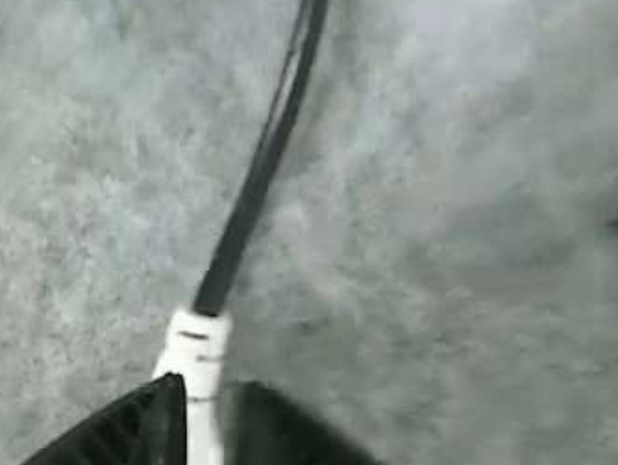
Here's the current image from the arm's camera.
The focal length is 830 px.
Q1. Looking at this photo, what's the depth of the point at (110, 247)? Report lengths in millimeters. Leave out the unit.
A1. 136

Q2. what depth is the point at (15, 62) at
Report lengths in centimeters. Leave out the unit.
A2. 13

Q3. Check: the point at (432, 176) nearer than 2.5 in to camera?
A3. No

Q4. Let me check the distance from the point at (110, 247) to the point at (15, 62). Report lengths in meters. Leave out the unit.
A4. 0.03

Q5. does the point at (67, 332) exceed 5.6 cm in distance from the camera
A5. Yes

